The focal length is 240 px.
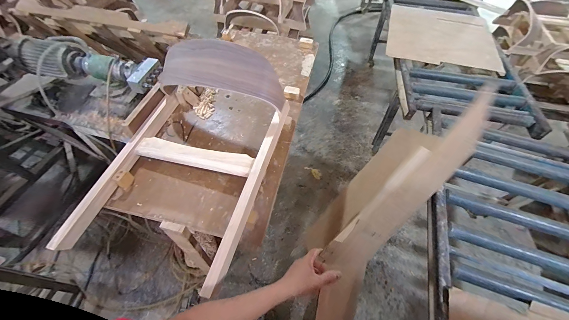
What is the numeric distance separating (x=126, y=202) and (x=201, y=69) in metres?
0.523

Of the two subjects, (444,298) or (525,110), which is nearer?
(444,298)

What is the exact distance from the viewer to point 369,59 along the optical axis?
2590 mm

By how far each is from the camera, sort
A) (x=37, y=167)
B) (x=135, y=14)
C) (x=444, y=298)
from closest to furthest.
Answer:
(x=444, y=298)
(x=37, y=167)
(x=135, y=14)

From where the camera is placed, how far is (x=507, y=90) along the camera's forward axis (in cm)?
142.1

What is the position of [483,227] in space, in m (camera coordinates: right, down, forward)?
(1.365, 0.460, 1.664)

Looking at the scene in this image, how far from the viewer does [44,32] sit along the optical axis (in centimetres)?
140.6

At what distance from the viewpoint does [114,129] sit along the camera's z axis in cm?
107.4

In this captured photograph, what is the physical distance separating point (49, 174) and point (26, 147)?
0.982 feet

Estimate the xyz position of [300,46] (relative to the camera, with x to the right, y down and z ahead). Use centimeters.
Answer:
(8.7, -63.2, 135.6)

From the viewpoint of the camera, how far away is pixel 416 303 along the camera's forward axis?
4.615ft

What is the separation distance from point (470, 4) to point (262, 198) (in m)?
2.472

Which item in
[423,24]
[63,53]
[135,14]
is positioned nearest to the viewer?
[63,53]

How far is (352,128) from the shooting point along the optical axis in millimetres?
2160

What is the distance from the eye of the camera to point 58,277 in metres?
1.307

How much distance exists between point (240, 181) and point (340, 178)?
44.58 inches

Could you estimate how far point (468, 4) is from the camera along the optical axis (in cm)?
199.9

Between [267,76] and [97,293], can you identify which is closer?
[267,76]

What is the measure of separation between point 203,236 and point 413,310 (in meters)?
1.289

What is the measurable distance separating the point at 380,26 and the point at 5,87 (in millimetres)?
2699

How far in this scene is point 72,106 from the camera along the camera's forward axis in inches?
48.35

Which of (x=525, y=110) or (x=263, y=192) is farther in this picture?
(x=525, y=110)

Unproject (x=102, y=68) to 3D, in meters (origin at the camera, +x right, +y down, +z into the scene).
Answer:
(-0.836, -0.419, 1.115)
